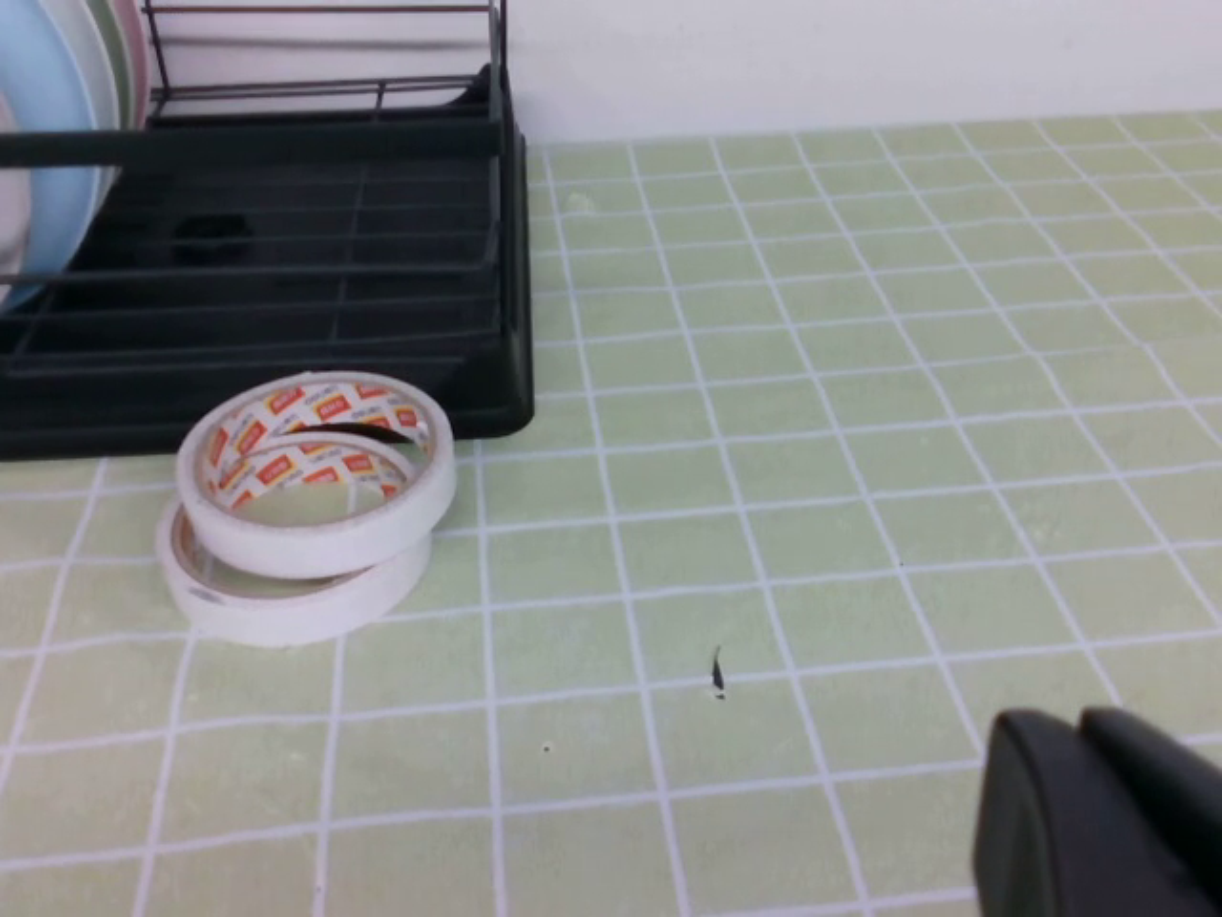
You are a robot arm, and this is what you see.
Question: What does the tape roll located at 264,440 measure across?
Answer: 9.2 centimeters, roughly.

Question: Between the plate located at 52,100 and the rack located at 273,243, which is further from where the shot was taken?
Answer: That's the rack.

